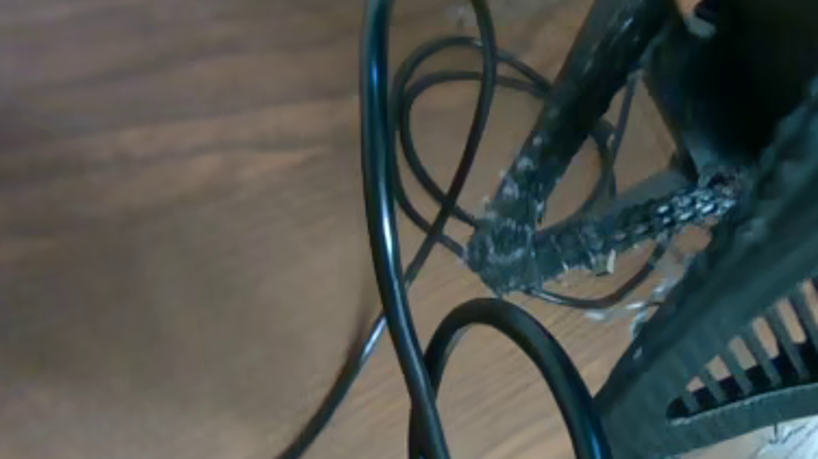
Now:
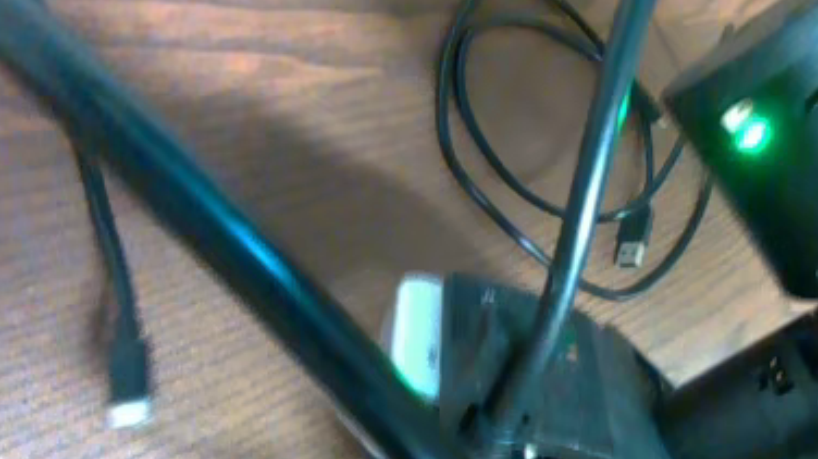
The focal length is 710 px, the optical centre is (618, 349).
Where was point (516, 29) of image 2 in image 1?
[457, 85]
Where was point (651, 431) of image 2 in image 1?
moved
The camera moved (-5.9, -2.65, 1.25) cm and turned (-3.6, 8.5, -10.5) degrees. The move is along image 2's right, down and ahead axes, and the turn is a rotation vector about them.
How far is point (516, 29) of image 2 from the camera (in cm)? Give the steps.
In image 1: (457, 85)
Lens distortion: small
With the camera's turn undone = (457, 85) rotated by (3.6, -8.5, 10.5) degrees = (396, -16)
Shift in x = 396 − 516 = -120 px
Pixels from centre = 396 − 618 = -222 px
Depth = (focal length × move right − pixels from centre × move ahead) ÷ shift = (710 × (-5.9) − (-222) × 1.25) ÷ (-120) = (-4189 − (-277.5)) ÷ (-120) = -3911.5 ÷ (-120) = 32.6 cm
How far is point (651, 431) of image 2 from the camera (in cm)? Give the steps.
In image 1: it moved, so can't triangulate
Depth ≈ 18.1 cm
